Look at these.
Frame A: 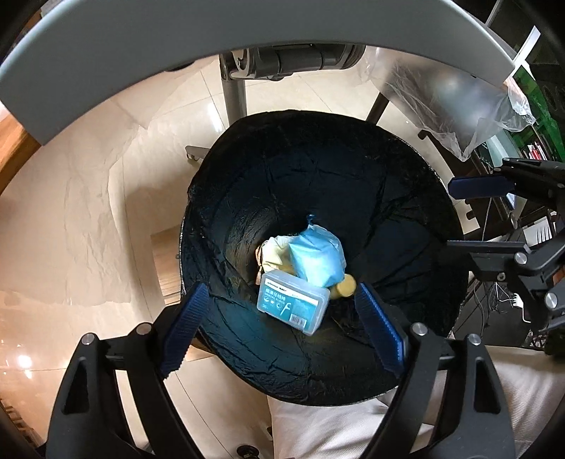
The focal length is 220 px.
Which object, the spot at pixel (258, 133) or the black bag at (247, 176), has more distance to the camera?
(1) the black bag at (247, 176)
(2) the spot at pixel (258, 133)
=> 1
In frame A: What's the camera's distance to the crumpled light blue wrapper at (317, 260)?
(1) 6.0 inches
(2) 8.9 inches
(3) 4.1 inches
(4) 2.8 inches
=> 2
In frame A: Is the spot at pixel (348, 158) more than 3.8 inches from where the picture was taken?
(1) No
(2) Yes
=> 2
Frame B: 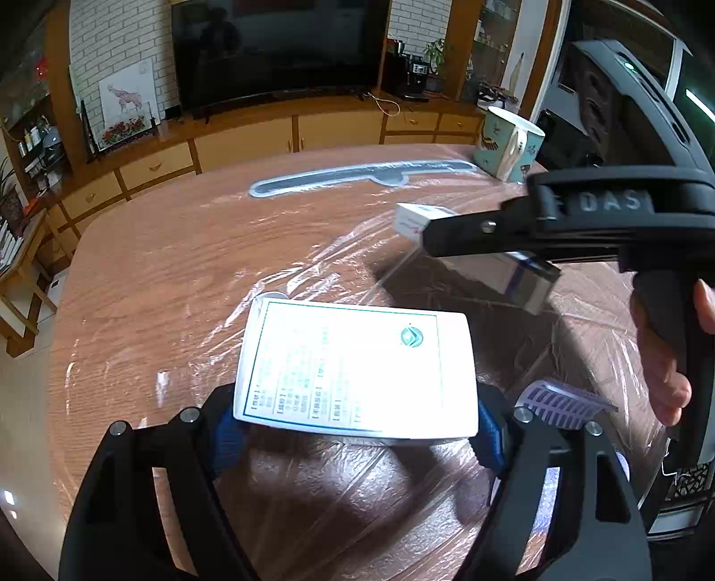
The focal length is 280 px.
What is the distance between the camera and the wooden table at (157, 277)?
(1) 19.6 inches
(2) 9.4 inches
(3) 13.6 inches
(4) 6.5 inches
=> 4
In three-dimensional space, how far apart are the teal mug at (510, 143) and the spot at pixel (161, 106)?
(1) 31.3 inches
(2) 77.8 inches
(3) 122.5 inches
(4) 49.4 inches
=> 2
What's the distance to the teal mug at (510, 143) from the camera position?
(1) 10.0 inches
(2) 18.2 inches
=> 1
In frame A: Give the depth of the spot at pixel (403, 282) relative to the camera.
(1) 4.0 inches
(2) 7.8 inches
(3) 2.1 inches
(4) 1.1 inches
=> 2
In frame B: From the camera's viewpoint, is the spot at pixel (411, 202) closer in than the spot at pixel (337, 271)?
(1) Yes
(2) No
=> 2
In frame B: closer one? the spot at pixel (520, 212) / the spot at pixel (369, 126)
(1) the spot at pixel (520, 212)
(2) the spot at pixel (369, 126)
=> 1
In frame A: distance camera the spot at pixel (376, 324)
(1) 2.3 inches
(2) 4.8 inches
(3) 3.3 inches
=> 3
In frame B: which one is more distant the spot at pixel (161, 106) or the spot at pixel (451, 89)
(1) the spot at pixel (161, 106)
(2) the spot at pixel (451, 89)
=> 2
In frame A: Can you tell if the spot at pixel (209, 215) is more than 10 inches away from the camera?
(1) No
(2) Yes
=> 1
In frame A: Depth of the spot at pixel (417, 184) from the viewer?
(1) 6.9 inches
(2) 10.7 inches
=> 1
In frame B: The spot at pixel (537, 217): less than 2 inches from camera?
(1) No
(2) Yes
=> 1
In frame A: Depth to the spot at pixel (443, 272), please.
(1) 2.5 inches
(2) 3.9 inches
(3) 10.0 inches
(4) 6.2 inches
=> 4
